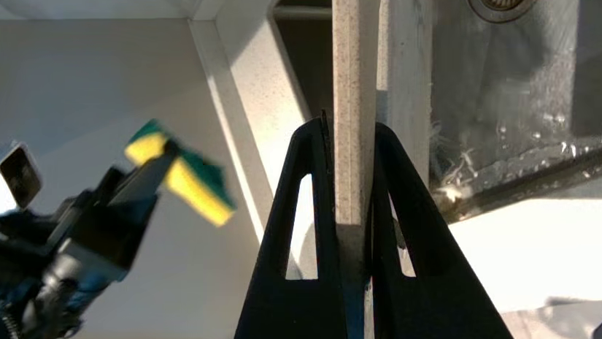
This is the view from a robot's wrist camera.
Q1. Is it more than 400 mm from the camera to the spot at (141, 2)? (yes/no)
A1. yes

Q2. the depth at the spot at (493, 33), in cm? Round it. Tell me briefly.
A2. The camera is separated from the spot at (493, 33) by 67 cm.

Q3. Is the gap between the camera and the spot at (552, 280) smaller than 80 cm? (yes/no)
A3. yes

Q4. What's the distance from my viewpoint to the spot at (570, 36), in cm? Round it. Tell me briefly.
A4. Relative to the camera, the spot at (570, 36) sits at a depth of 58 cm.

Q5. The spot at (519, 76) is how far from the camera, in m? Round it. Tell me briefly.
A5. From the viewpoint of this photo, the spot at (519, 76) is 0.65 m away.

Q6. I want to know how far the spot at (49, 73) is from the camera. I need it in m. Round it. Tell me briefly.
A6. The distance between the lens and the spot at (49, 73) is 0.76 m.

